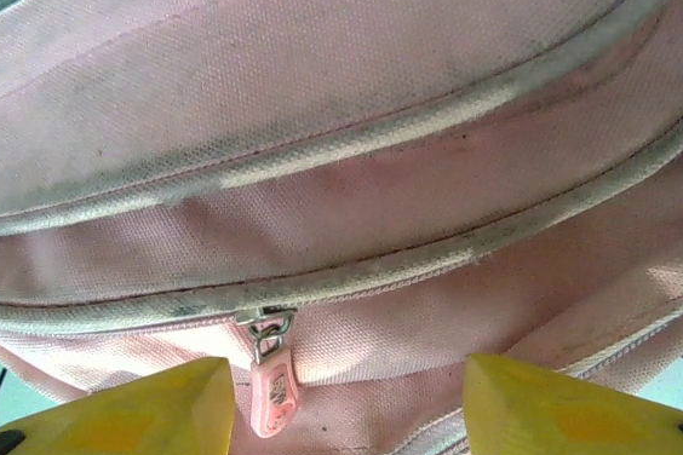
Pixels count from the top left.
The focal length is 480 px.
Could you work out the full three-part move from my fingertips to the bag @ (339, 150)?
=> left: 0.1 centimetres, up: 4.2 centimetres and forward: 1.3 centimetres
